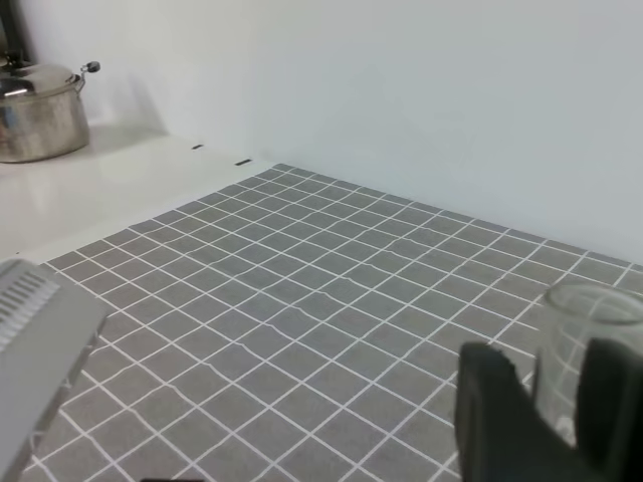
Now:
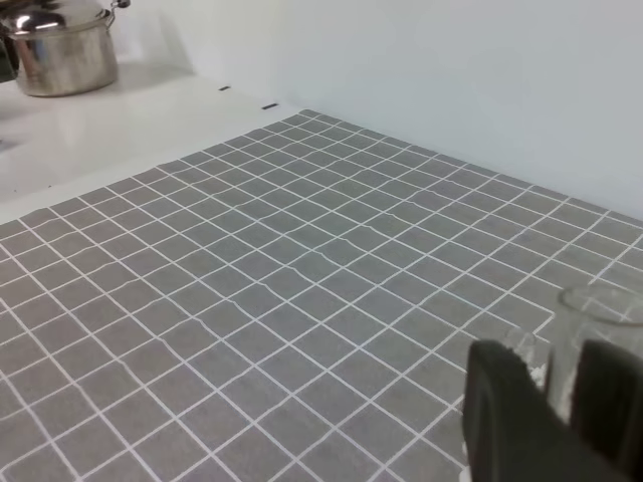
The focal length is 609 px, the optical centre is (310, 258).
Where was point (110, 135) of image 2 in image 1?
[81, 197]
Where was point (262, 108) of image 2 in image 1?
[236, 165]
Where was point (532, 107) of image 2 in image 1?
[503, 152]
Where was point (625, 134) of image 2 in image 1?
[597, 174]
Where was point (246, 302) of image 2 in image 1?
[223, 364]
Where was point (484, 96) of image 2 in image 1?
[455, 144]
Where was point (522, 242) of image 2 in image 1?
[504, 287]
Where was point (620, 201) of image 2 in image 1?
[598, 241]
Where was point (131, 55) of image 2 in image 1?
[102, 118]
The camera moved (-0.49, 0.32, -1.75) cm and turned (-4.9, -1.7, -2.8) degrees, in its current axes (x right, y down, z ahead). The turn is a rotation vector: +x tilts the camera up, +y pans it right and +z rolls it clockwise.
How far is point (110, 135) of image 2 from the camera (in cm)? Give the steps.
Same point in image 1: (81, 197)
Lens distortion: small
With the camera's turn undone = (81, 197) rotated by (4.9, 1.7, 2.8) degrees = (103, 134)
Shift in x = 103 - 110 = -7 px, too small to triangulate
Depth by eye ~ 99.1 cm
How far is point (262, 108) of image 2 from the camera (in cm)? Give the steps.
Same point in image 1: (236, 165)
Lens distortion: small
With the camera's turn undone = (236, 165) rotated by (4.9, 1.7, 2.8) degrees = (259, 108)
Shift in x = 259 - 262 = -3 px, too small to triangulate
Depth by eye ~ 106.1 cm
